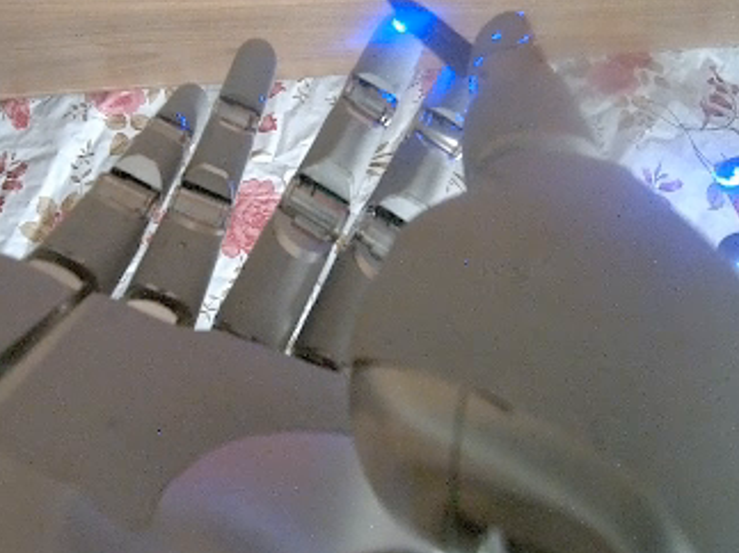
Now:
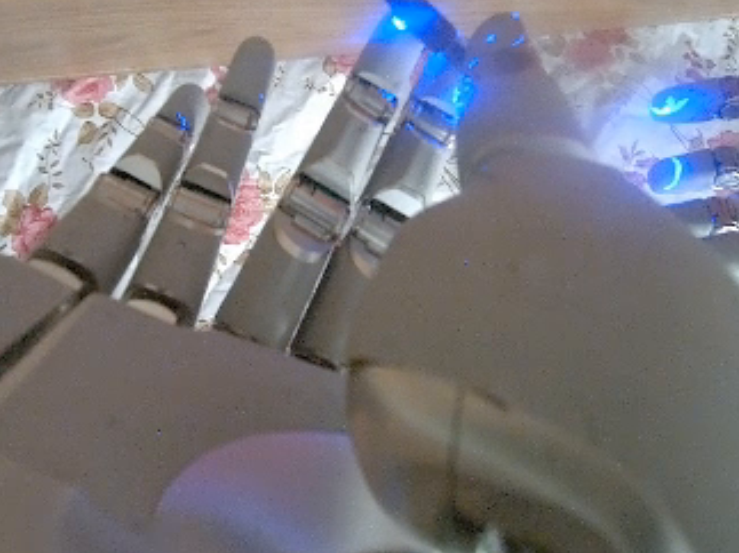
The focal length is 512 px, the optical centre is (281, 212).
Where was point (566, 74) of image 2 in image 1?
[589, 96]
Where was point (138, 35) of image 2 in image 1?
[174, 52]
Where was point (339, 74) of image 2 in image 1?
hidden
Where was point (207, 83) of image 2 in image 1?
hidden
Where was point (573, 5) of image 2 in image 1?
[598, 30]
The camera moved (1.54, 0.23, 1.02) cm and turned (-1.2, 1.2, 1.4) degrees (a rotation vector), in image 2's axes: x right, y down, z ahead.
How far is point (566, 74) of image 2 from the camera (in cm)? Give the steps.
In image 1: (589, 96)
Lens distortion: small, but non-square pixels can throw off triangulation
Depth ≈ 59.3 cm
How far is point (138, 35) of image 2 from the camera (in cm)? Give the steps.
In image 1: (174, 52)
Lens distortion: small, but non-square pixels can throw off triangulation
Depth ≈ 44.8 cm
